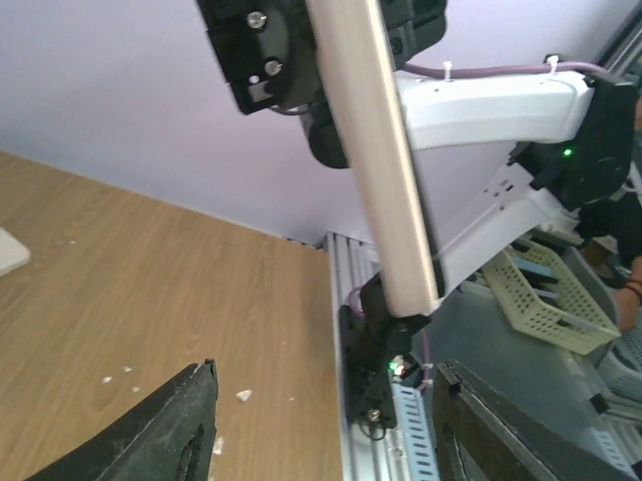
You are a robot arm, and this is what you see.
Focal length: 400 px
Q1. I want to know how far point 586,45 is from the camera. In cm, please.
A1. Roughly 62 centimeters.

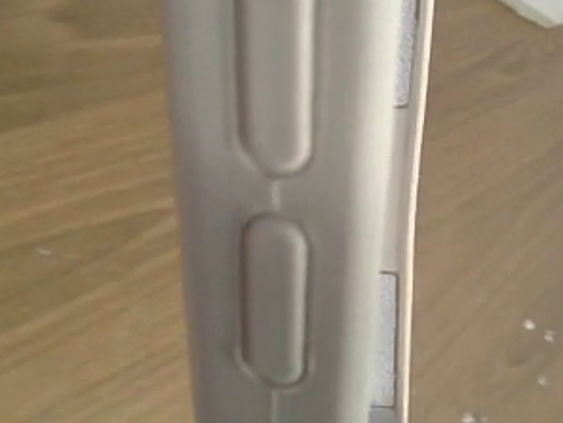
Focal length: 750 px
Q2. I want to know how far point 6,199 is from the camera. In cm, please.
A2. Roughly 21 centimeters.

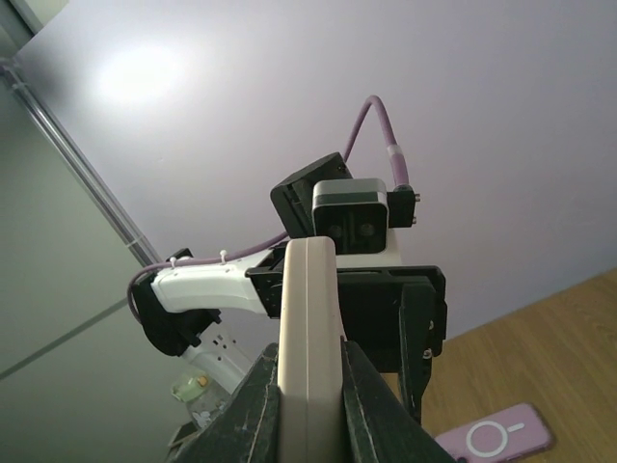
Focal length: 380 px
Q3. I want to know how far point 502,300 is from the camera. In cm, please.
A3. Roughly 77 centimeters.

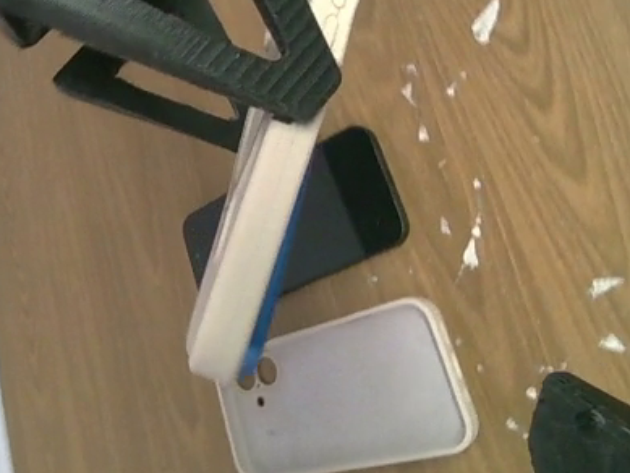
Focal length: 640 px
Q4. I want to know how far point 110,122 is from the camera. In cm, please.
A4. Roughly 47 centimeters.

